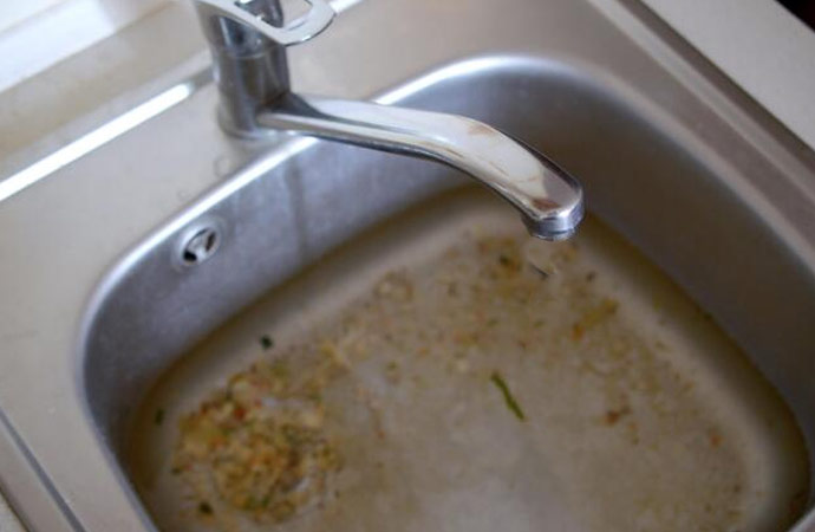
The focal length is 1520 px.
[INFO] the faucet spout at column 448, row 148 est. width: 0.025 m.
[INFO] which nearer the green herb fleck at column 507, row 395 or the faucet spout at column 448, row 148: The faucet spout.
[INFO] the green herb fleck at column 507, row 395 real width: 0.007 m.
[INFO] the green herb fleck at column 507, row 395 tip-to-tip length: 0.039 m.
